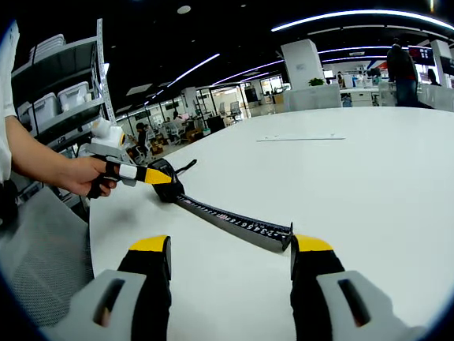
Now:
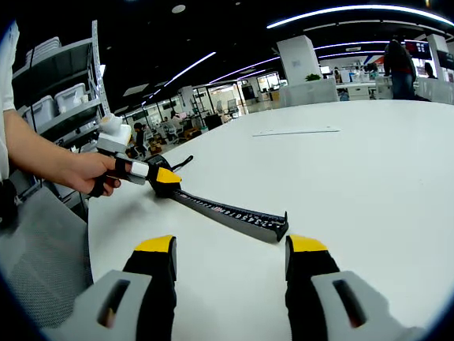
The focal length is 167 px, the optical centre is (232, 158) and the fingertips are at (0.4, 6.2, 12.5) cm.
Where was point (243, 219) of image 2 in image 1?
[249, 227]
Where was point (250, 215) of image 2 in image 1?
[255, 224]
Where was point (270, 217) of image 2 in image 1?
[276, 227]
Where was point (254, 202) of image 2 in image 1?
[258, 211]
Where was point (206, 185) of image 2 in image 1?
[211, 191]
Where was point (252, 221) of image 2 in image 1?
[258, 230]
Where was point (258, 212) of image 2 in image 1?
[264, 222]
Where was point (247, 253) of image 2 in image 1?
[252, 262]
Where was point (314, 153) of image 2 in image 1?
[319, 161]
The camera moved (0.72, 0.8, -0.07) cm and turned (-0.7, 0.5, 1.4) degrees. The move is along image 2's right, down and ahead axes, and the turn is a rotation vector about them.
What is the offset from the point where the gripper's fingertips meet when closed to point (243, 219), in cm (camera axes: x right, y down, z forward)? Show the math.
Match in image 1: (249, 227)
Lens distortion: small
Without the rotation = (249, 227) rotated by (0.7, -0.5, -1.4) degrees = (249, 224)
Disparity in x = 249 - 243 = 6 px, too small to triangulate
Depth by eye ~ 18.8 cm
Right of the camera ~ 1.4 cm
Down from the camera ~ 7.1 cm
Offset = (right, down, depth) - fingertips = (1.4, 7.1, 18.8) - (0.4, 6.2, 12.5) = (1.0, 0.9, 6.3) cm
Between the fingers? no
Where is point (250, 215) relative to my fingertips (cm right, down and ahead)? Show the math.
Match in image 1: (255, 224)
Lens distortion: small
Without the rotation = (255, 224) rotated by (0.7, -0.5, -1.4) degrees = (255, 221)
Disparity in y = 221 - 215 = 6 px, too small to triangulate
Depth by eye ~ 19.1 cm
Right of the camera ~ 2.2 cm
Down from the camera ~ 6.8 cm
Offset = (right, down, depth) - fingertips = (2.2, 6.8, 19.1) - (0.4, 6.2, 12.5) = (1.8, 0.6, 6.6) cm
Between the fingers? no
